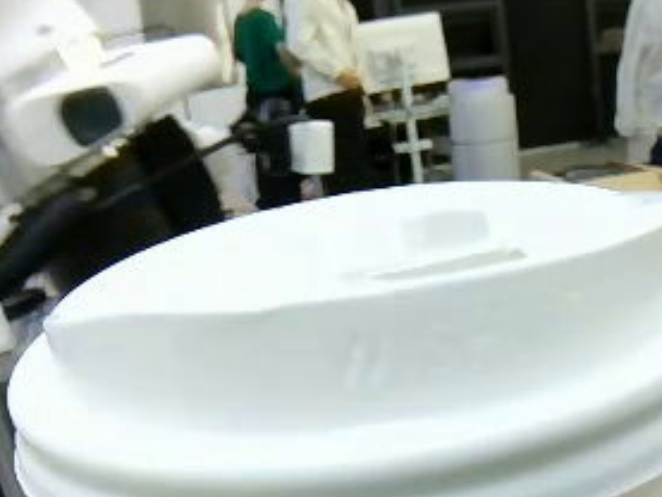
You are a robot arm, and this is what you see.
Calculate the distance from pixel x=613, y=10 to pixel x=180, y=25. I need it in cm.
367 centimeters
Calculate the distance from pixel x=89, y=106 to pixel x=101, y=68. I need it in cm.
2 centimeters
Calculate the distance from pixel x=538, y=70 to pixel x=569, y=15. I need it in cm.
57 centimeters
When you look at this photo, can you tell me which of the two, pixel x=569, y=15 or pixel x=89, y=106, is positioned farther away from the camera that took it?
pixel x=569, y=15
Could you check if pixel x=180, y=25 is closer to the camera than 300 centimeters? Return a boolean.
false
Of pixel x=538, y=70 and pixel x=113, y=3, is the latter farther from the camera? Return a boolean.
false
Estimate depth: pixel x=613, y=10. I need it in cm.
718 centimeters
